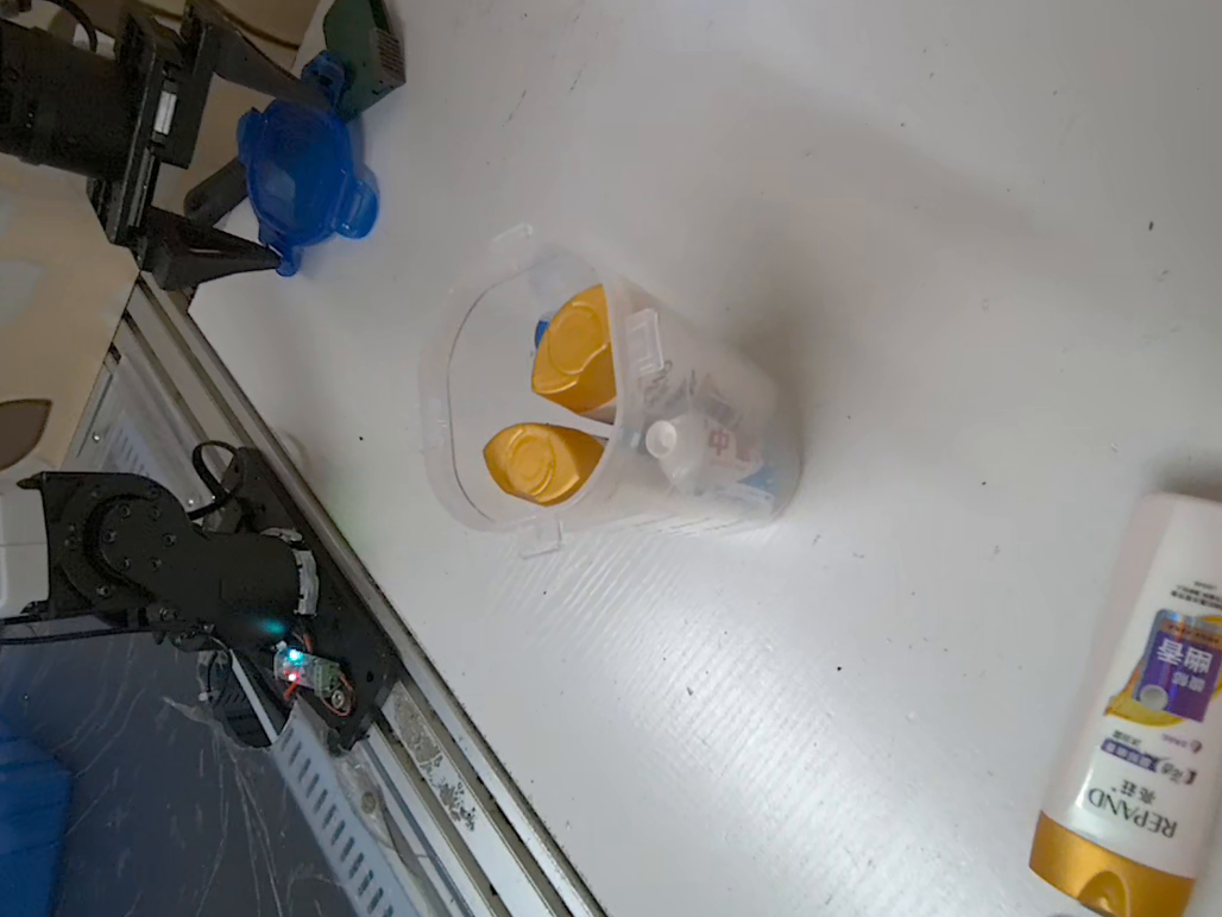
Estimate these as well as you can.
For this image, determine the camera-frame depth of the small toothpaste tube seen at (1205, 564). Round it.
Approximately 0.23 m.
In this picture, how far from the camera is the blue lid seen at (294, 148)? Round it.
Approximately 0.46 m.
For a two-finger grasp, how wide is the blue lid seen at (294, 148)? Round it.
Approximately 0.07 m.
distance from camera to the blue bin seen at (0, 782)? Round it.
Approximately 0.58 m.
